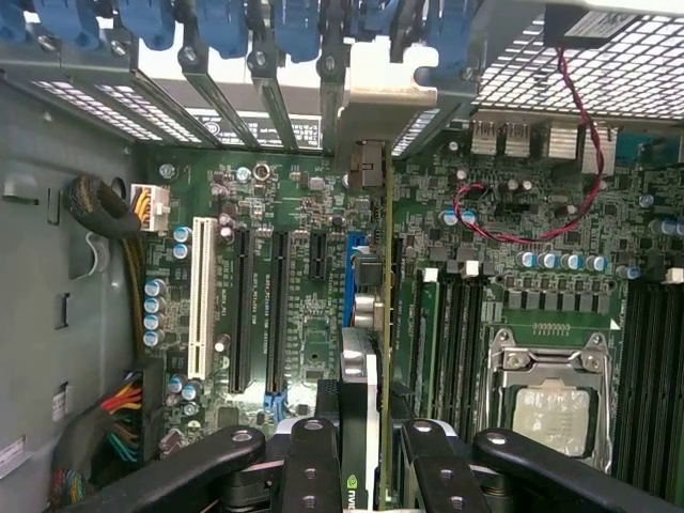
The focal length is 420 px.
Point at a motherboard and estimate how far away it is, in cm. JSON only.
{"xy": [507, 336], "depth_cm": 23.9}
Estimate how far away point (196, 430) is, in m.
0.237
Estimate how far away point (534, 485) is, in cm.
9.1
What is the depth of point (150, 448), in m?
0.218
